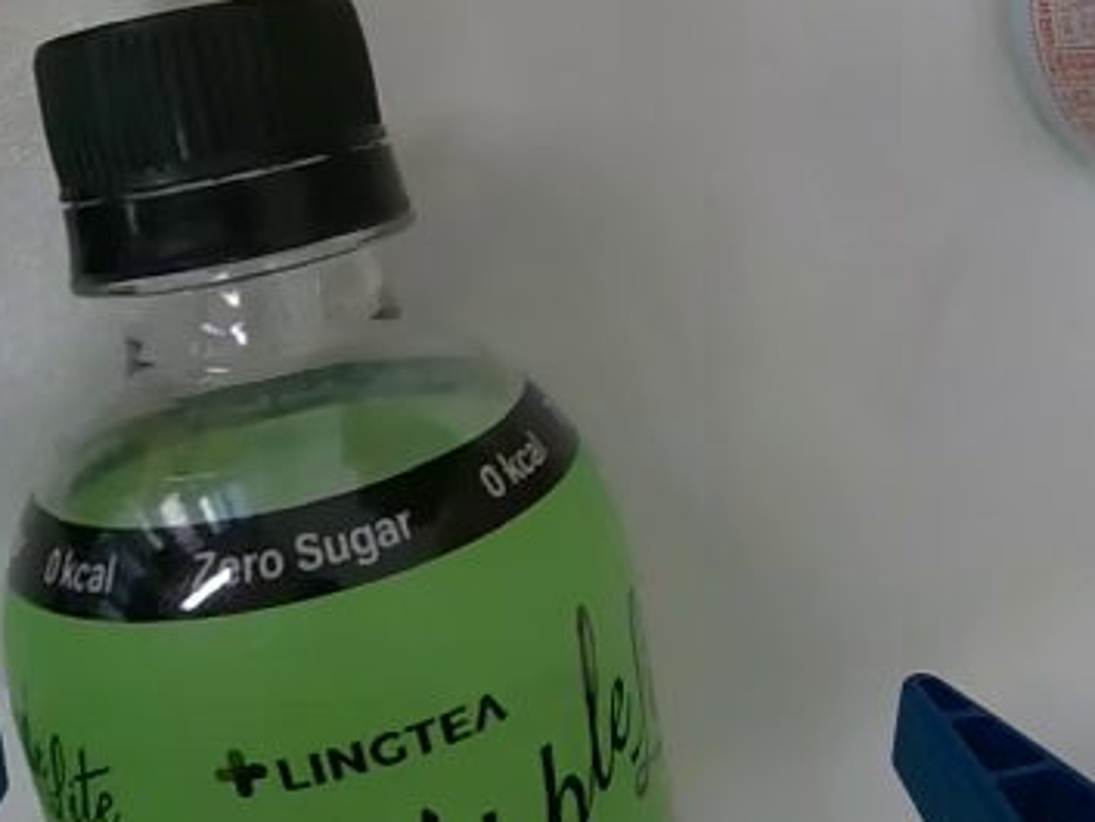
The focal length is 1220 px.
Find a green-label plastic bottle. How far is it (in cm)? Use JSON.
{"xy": [339, 711], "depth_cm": 9.5}
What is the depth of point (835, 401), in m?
0.162
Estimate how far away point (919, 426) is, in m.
0.164
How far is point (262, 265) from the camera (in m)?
0.103
